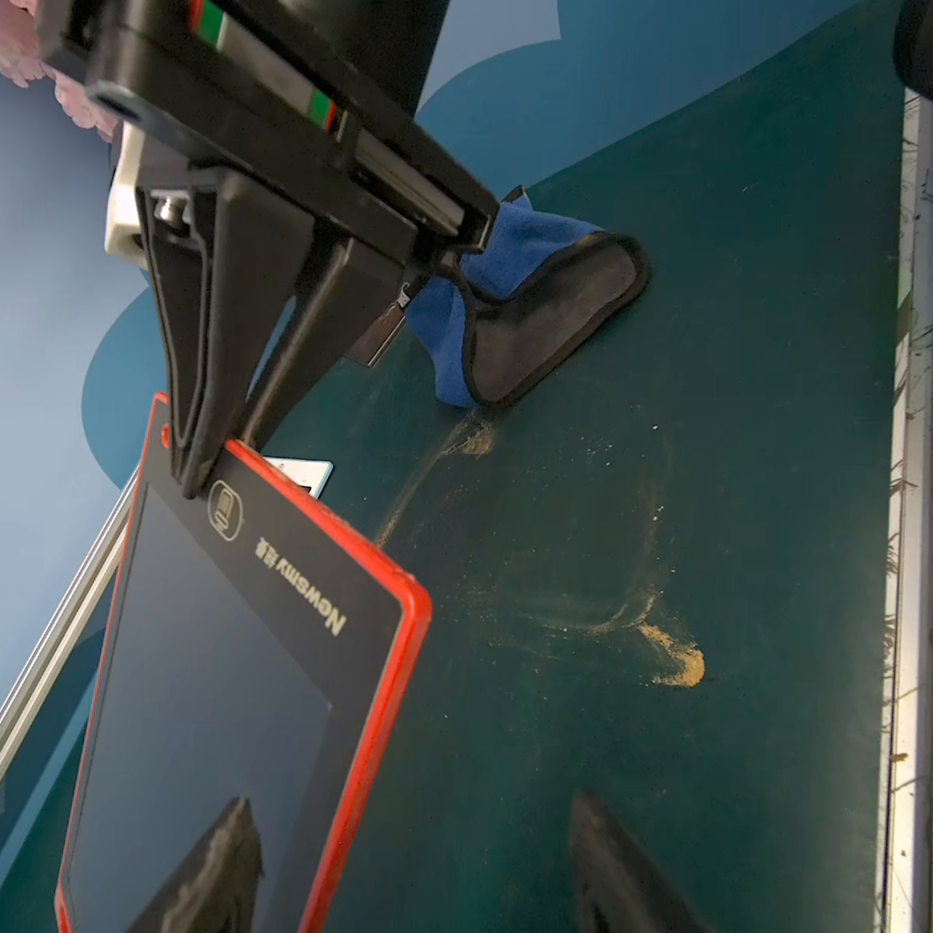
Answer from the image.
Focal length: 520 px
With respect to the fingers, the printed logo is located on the left.
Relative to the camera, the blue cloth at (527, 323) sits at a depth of 39.6 cm.
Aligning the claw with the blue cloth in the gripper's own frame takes 9.0 cm to the right and 2.3 cm up.
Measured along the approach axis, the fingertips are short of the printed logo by 5.7 cm.
